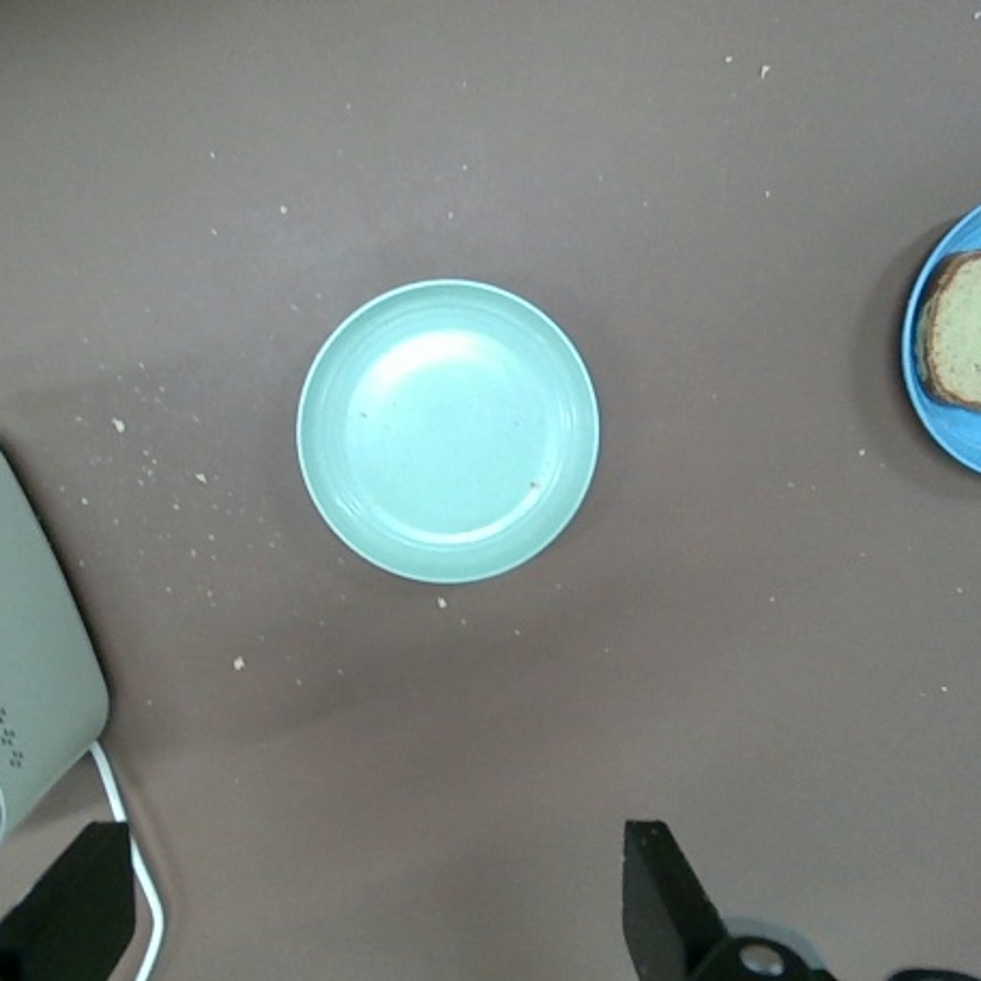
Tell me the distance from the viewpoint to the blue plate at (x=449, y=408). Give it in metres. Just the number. 0.558
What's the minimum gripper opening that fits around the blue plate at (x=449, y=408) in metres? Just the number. 0.196
